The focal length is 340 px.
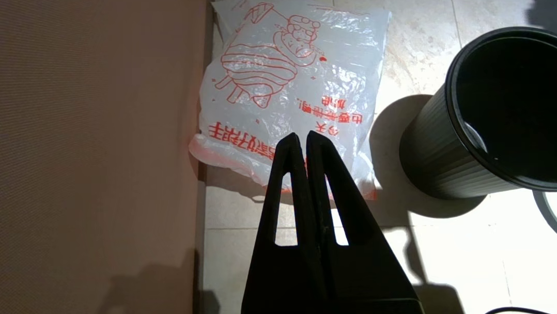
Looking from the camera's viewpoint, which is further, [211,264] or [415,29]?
[415,29]

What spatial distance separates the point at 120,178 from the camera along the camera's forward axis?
1.098 ft

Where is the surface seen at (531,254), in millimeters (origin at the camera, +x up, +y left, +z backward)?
(-205, -533, -721)

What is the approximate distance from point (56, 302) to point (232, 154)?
1.203ft

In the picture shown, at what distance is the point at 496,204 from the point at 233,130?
59.9 cm

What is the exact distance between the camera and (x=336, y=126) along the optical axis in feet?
2.334

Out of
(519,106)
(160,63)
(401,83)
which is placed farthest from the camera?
(401,83)

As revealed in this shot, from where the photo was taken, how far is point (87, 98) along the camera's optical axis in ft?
0.896

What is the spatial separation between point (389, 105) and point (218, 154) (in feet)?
1.551

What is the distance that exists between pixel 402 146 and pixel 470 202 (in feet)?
0.627

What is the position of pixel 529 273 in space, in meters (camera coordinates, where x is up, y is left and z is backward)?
(-0.242, -0.521, -0.709)

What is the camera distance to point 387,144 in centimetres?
79.5

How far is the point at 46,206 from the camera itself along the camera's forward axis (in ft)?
0.750

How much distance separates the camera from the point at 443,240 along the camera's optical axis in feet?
2.385

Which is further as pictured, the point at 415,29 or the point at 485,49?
the point at 415,29

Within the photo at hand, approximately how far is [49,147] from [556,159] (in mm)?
702

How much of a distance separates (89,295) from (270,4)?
2.199ft

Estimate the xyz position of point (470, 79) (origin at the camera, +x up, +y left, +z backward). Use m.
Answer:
(0.146, -0.364, -0.648)

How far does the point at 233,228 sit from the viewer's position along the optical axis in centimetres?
74.3

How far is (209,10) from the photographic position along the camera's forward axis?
83.4 centimetres

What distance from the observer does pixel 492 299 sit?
0.691 m

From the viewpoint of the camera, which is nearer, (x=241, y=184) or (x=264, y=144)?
(x=264, y=144)

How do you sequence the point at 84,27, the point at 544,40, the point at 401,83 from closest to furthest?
the point at 84,27 → the point at 544,40 → the point at 401,83
